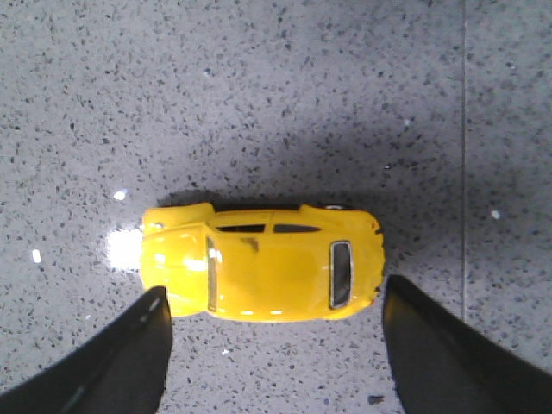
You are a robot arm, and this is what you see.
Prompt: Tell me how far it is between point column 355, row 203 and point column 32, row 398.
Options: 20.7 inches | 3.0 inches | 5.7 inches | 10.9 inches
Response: 5.7 inches

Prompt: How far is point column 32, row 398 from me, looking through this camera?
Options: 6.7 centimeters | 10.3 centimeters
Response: 6.7 centimeters

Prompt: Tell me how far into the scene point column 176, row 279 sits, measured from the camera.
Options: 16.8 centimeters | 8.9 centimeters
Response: 16.8 centimeters

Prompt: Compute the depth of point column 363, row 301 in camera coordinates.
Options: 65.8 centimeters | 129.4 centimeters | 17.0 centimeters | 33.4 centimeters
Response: 17.0 centimeters

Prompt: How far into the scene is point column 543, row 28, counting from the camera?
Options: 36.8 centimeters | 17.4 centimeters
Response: 17.4 centimeters

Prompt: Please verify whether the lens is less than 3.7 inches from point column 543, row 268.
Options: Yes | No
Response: No

